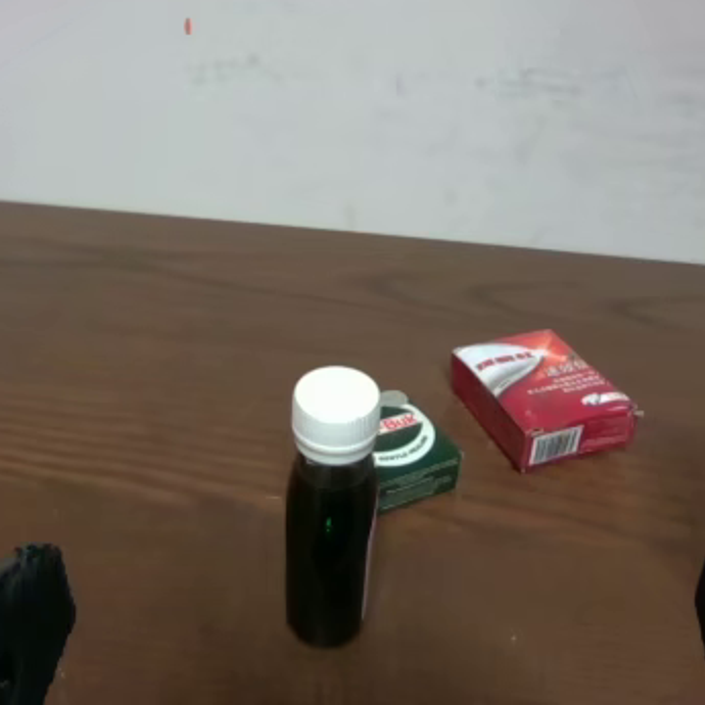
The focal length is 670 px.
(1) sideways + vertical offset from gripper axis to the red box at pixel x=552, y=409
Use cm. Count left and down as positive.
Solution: (-9.8, 11.7)
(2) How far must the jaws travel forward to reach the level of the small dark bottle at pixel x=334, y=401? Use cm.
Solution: 11.3
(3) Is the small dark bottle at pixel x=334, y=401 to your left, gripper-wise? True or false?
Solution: True
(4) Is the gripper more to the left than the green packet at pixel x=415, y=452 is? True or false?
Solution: True
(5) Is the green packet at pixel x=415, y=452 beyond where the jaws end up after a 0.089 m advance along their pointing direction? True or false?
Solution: True
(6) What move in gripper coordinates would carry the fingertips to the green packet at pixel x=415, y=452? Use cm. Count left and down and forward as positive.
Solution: (-2.4, 12.1, 19.6)
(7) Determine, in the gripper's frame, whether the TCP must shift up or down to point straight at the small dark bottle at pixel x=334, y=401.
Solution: down
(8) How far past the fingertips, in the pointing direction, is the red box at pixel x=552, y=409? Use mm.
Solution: 229
